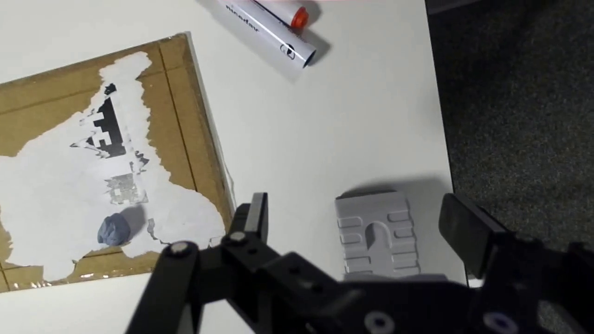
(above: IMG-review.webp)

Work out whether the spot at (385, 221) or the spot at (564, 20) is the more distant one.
The spot at (564, 20).
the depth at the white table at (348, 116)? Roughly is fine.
266 mm.
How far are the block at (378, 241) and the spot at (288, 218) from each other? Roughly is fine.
89 mm.
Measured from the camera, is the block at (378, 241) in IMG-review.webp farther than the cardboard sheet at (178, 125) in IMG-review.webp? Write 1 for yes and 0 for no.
0
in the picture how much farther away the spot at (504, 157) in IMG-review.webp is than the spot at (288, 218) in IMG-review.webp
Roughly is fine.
654 mm.
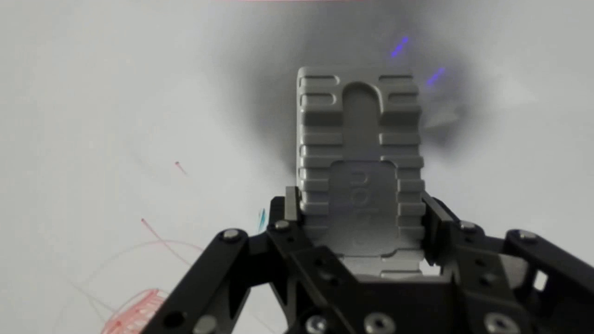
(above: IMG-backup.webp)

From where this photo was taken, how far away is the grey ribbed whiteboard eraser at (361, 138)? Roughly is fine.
141 mm.
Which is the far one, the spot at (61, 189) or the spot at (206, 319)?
The spot at (61, 189).
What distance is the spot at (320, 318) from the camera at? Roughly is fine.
77 mm.
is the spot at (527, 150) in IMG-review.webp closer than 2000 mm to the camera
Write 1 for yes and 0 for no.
1
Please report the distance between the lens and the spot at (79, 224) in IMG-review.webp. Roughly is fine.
319 mm.
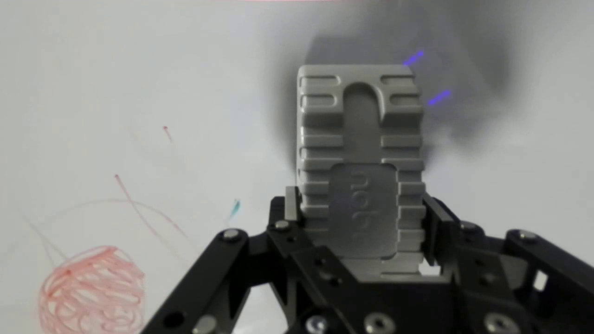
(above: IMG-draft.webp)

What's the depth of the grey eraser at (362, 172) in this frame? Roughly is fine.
138 mm.
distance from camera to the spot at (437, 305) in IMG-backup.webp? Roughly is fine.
88 mm.
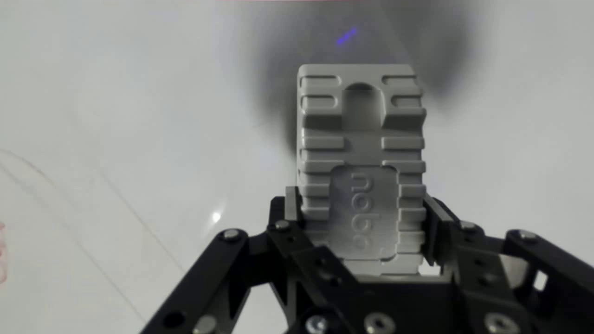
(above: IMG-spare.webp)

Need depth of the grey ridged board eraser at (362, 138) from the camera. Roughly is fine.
141 mm.
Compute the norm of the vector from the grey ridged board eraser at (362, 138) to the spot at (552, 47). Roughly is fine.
195 mm.
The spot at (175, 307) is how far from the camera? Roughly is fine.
84 mm.
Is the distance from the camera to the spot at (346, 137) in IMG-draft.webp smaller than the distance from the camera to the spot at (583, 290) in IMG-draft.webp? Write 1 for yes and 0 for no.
0
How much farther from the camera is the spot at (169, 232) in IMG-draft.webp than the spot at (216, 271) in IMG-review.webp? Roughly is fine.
110 mm.
